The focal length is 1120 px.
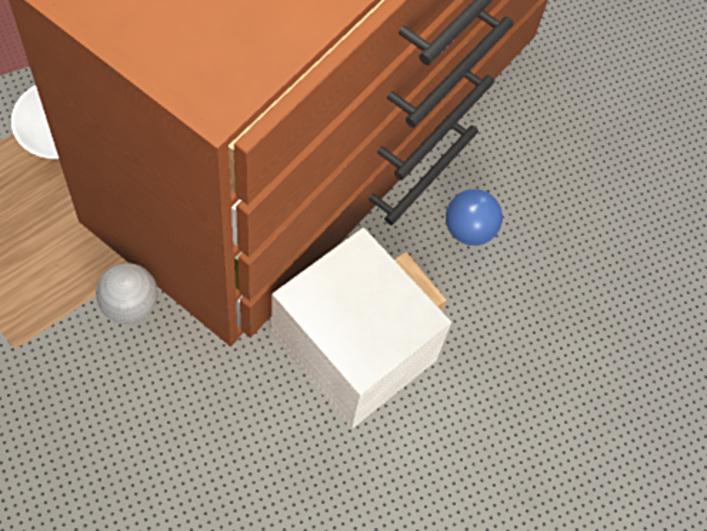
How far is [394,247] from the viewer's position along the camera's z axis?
1.124 meters

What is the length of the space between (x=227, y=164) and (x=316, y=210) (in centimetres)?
20.9

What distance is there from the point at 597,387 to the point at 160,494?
0.421 m

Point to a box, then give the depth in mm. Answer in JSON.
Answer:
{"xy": [357, 326], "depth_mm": 977}

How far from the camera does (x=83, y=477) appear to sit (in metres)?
1.004

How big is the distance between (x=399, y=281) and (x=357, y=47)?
26.7 centimetres

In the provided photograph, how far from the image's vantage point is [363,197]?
1.069 metres

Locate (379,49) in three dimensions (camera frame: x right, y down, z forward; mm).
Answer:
(19, -162, 835)

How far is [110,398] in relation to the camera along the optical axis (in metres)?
1.036

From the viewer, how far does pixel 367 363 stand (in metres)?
0.963

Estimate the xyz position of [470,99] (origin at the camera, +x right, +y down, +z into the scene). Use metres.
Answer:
(0.109, -0.154, 1.033)

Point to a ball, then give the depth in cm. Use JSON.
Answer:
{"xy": [473, 217], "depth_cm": 108.4}

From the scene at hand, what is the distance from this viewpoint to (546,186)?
3.829ft

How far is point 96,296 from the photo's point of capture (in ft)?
3.418

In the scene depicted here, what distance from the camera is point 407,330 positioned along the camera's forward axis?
3.212 ft

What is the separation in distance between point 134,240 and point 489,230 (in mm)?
339
